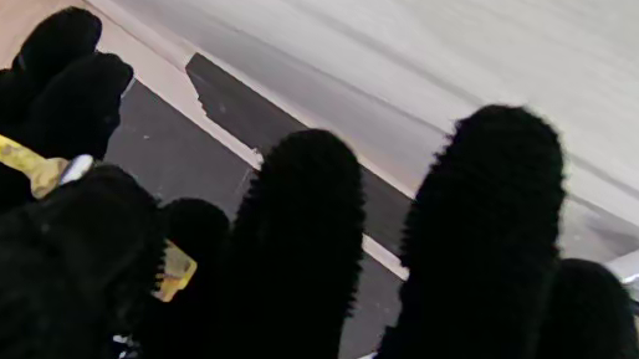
In camera coordinates, the point at 632,41 has a depth of 8.2 inches.
The point at 530,173 and the point at 331,119 differ in depth, and the closer of them is the point at 530,173.
From the lens, the point at 194,168 is about 26.9 inches away.
Between the point at 62,282 and the point at 487,70, the one that lies farther from the camera is the point at 487,70.
The point at 500,230 sits 3.9 inches from the camera.
